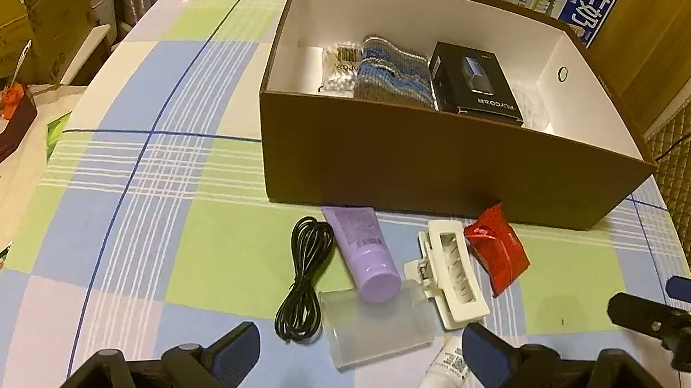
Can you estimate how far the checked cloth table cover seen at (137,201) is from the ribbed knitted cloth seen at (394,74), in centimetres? Straight line: 28.9 centimetres.
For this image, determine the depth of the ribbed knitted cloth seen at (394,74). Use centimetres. I'd estimate 37.4 centimetres.
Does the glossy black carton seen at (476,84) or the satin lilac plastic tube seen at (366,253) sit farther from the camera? the glossy black carton
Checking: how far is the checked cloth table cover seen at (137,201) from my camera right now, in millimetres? Close to 288 millimetres.
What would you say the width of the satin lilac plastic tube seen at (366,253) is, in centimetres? Around 3.1 centimetres, I'd say.
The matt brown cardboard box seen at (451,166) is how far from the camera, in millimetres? Close to 269 millimetres.
